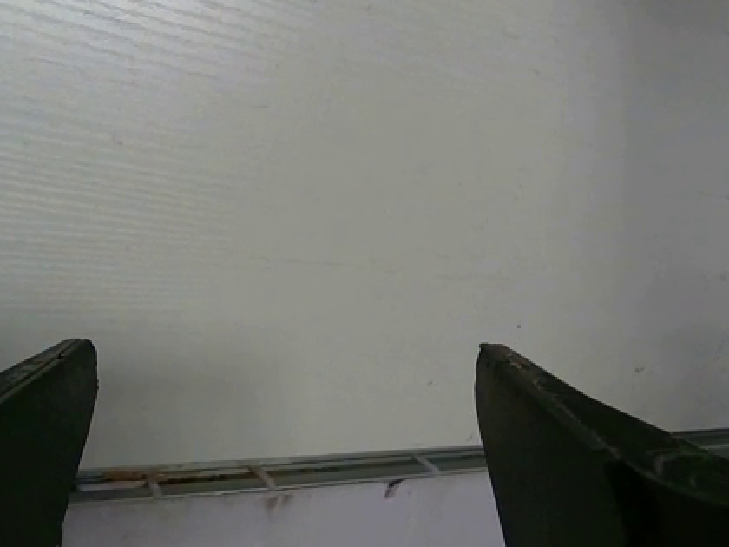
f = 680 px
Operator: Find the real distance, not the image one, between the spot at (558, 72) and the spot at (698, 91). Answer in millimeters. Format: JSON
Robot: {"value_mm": 110}
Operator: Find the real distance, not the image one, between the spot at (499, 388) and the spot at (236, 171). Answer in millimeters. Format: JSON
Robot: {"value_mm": 173}
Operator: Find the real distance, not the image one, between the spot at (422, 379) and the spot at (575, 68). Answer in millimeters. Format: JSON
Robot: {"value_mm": 174}
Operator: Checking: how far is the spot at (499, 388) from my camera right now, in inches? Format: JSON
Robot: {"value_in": 5}
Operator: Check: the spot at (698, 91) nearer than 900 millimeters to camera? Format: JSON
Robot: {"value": true}
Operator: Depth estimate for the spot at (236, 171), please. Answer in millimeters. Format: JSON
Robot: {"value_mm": 272}
